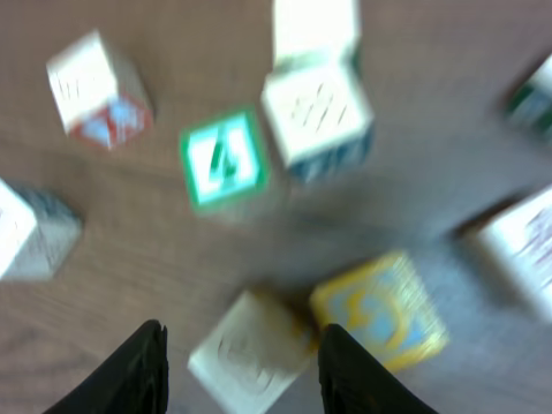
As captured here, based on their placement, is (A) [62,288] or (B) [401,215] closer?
(B) [401,215]

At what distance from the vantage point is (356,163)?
152mm

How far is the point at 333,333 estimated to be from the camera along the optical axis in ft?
0.285

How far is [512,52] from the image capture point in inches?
5.79

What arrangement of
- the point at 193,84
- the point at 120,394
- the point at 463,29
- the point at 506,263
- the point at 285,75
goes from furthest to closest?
the point at 193,84, the point at 463,29, the point at 285,75, the point at 506,263, the point at 120,394

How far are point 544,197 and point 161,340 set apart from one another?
110mm

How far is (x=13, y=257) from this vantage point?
0.475ft

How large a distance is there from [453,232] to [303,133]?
6.6cm

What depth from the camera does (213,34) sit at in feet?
0.580

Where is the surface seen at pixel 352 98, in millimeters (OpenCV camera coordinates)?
(25, -35, 124)

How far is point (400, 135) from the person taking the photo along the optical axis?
15.0cm

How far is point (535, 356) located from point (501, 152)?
0.071 meters

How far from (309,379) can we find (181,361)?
0.173 feet

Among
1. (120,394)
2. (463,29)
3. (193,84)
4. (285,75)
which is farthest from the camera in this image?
(193,84)

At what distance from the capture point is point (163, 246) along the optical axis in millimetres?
163

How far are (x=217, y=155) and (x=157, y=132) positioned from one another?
59 mm

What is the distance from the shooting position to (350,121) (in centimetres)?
12.3

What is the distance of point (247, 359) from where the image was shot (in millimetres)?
117

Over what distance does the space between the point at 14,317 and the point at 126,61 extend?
5.36 inches

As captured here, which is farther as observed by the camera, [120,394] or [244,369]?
[244,369]

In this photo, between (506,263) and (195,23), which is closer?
(506,263)

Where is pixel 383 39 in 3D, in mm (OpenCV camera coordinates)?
(45, -70, 159)

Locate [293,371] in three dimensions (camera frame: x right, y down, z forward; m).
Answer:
(0.005, 0.050, 0.114)
